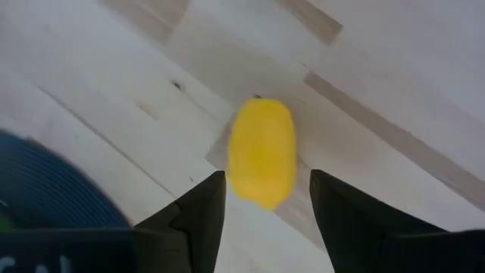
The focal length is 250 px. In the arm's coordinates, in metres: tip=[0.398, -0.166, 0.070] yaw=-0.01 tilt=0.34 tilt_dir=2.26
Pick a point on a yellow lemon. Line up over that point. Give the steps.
Yellow lemon: pixel (261, 164)
Spot straight below the gripper: (276, 164)
Error right in the image ≈ -0.009 m
Error up in the image ≈ 0.000 m
Image right, in the arm's axes = (cos(yaw), sin(yaw)) = (cos(-0.01), sin(-0.01)) = (1.000, -0.010)
Image up, in the arm's axes = (-sin(yaw), cos(yaw)) = (0.010, 1.000)
Move = error right · image right + error up · image up = -0.009 · (1.000, -0.010) + 0.000 · (0.010, 1.000) = (-0.009, 0.000) m
New position = tip + move = (0.398, -0.166) + (-0.009, 0.000) = (0.389, -0.166) m
Length of the move = √((-0.009)² + 0.000²) = 0.009 m
Lined up before the move (within 0.02 m)? 0.009 < 0.02, so yes
